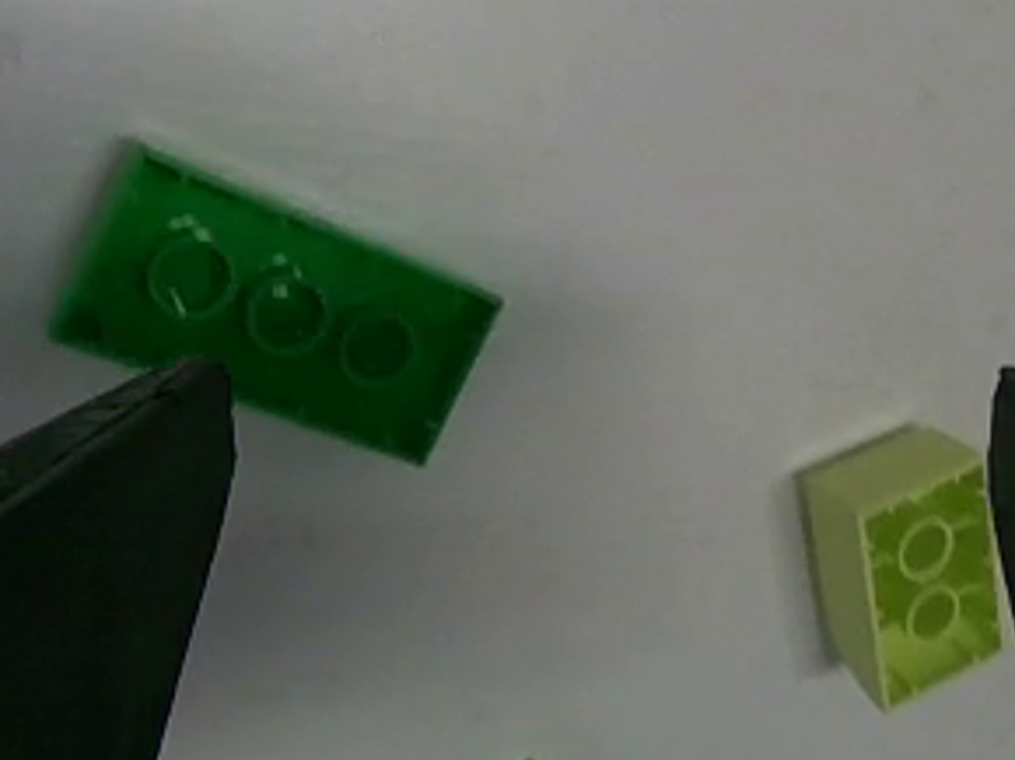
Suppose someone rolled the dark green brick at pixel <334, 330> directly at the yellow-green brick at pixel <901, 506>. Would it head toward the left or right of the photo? right
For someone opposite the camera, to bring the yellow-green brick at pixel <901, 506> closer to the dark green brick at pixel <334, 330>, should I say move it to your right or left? right
